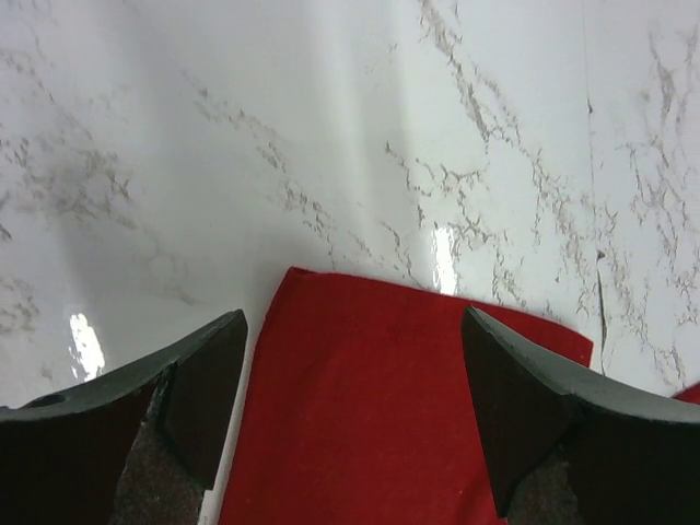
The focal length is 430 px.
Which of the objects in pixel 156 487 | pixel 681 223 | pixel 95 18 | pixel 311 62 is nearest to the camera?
pixel 156 487

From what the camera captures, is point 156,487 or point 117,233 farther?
point 117,233

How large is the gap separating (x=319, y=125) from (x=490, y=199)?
93 mm

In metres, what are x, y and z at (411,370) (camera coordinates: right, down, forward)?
(0.026, 0.049, 0.197)

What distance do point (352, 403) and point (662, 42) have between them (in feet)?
0.906

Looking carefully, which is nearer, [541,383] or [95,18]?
[541,383]

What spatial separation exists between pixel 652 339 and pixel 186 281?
0.292 metres

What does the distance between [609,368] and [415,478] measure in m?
0.149

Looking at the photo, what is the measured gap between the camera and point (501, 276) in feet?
0.720

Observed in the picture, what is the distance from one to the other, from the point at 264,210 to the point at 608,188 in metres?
0.202

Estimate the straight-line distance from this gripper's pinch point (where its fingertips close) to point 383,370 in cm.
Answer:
5.2

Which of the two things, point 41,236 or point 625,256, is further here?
point 625,256

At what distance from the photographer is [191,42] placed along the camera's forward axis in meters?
0.148

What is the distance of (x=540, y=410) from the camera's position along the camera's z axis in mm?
85

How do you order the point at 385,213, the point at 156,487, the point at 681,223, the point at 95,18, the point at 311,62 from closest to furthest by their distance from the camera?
1. the point at 156,487
2. the point at 95,18
3. the point at 311,62
4. the point at 385,213
5. the point at 681,223

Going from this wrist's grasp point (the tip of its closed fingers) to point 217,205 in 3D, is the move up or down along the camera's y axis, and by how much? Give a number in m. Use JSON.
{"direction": "up", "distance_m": 0.040}

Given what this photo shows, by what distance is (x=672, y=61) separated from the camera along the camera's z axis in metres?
0.260

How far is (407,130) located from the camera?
18.7 cm

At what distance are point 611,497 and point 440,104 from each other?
0.168 m

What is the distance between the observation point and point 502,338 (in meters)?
0.111

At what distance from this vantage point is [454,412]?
21.0cm

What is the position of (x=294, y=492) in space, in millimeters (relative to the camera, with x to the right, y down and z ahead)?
(-26, 96, 179)

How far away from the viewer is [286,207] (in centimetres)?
16.8

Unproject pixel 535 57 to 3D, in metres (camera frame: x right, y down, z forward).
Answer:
(0.090, -0.104, 0.214)

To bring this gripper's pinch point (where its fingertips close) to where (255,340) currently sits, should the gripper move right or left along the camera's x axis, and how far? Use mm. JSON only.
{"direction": "left", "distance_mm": 38}

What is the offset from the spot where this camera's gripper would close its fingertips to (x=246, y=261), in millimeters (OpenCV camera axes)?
(-40, -20, 15)

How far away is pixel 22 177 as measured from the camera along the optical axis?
13.2 cm
